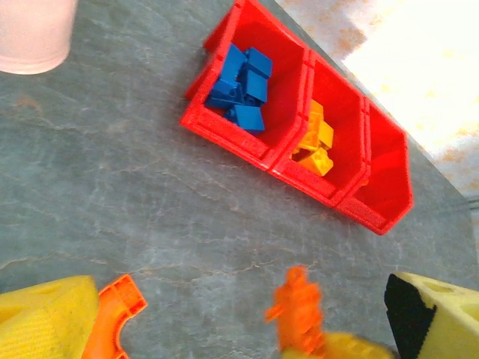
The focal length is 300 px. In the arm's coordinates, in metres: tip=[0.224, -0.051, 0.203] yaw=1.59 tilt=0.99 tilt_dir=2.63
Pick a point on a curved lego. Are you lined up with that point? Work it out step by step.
Curved lego: pixel (113, 318)
Going straight down, the gripper lands at: (103, 289)
Error right in the picture ≈ 0.010 m
Error up in the picture ≈ -0.021 m
Picture right, in the arm's axes = (cos(yaw), sin(yaw)) = (cos(1.59), sin(1.59)) = (-0.019, 1.000)
Picture up, in the arm's axes = (-sin(yaw), cos(yaw)) = (-1.000, -0.019)
Move = error right × picture right + error up × picture up = 0.010 × (-0.019, 1.000) + (-0.021) × (-1.000, -0.019) = (0.021, 0.010) m
New position = tip + move = (0.224, -0.051) + (0.021, 0.010) = (0.245, -0.041) m
Distance to move = √(0.021² + 0.010²) = 0.023 m
Lined up (within 0.02 m)? 0.023 ≥ 0.02, so no
